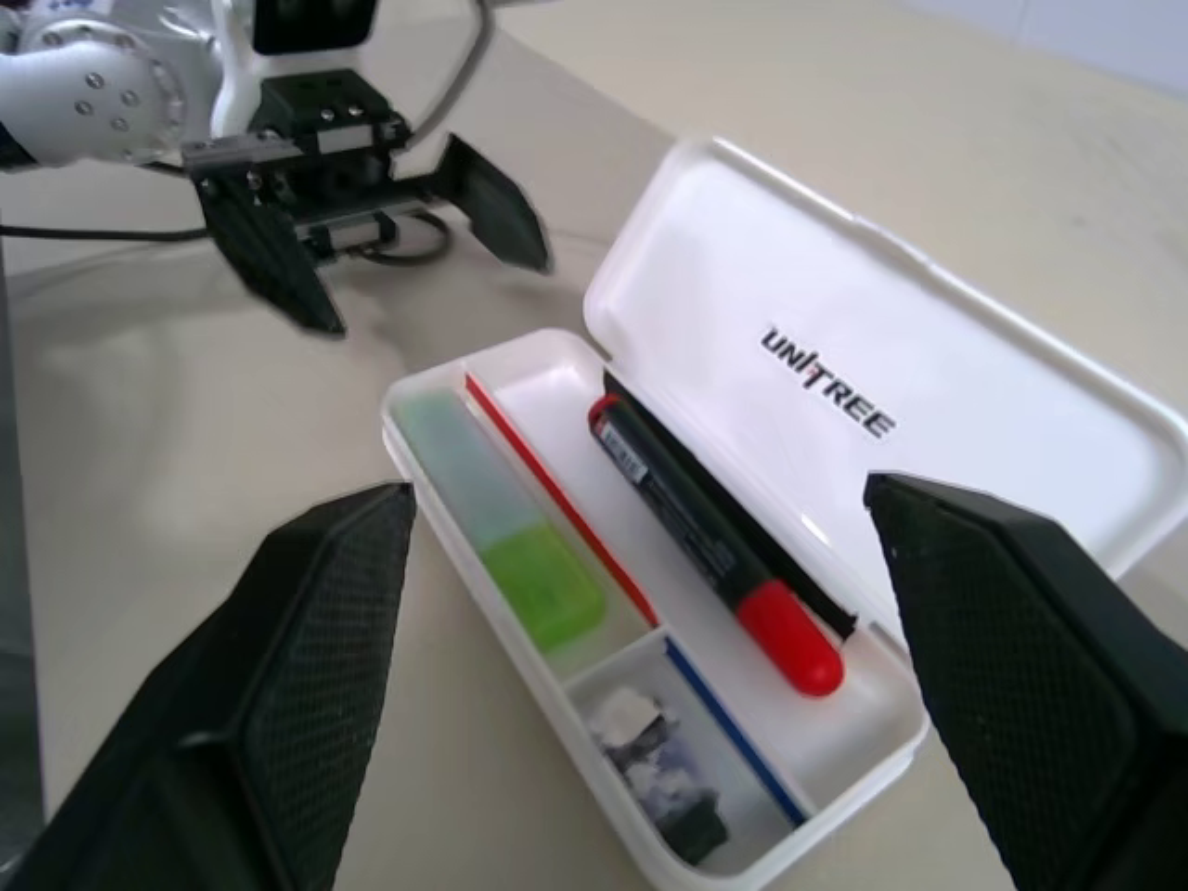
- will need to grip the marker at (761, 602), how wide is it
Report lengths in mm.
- Close to 16mm.
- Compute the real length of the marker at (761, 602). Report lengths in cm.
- Best guess, 12.7cm.
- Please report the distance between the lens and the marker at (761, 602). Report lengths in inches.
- Somewhere near 8.5in.
